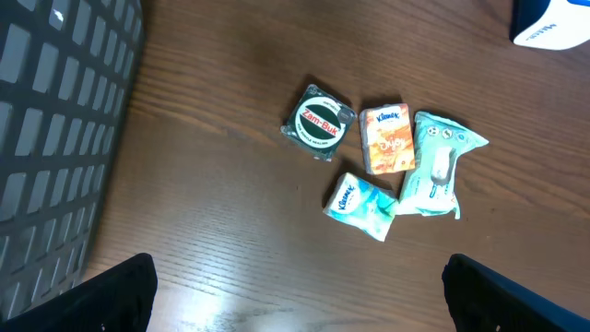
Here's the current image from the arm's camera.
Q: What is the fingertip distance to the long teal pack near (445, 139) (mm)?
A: 300
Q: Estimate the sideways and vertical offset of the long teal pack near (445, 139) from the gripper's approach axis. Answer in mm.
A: right 167 and down 48
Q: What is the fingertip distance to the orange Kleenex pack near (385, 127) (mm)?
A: 264
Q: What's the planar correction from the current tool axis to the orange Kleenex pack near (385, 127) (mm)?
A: right 97 and down 34
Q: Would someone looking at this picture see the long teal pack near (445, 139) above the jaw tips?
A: yes
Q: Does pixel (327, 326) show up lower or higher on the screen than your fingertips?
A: lower
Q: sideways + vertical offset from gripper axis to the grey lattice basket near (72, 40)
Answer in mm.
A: left 135 and up 62
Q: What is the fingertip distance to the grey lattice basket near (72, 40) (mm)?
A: 192
